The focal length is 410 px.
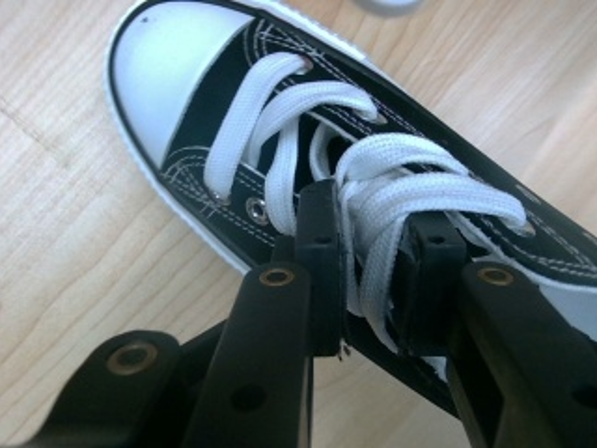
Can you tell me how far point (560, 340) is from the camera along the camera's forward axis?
5.7cm

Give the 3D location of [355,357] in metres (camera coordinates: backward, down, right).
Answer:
(-0.191, 0.064, 0.027)

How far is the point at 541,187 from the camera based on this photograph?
0.625 ft

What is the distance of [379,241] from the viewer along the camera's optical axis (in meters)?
0.096

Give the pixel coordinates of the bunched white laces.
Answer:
(424, 187)

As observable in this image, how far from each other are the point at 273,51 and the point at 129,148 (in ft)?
0.248

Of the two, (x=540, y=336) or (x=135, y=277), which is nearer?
(x=540, y=336)

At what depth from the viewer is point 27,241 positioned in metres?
0.185

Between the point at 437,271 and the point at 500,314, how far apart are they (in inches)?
0.74

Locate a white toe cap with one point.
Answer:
[172, 84]

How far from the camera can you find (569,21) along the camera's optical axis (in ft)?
0.612

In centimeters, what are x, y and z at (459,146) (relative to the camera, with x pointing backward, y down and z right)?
(-11.6, -2.3, 4.8)

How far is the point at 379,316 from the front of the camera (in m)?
0.097

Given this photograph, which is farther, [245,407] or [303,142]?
[303,142]

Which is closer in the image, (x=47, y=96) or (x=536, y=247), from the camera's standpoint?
(x=536, y=247)

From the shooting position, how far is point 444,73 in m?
0.186

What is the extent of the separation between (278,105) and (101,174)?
0.328ft

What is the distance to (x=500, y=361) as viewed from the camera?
0.190 ft

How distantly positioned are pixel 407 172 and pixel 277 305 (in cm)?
6.1
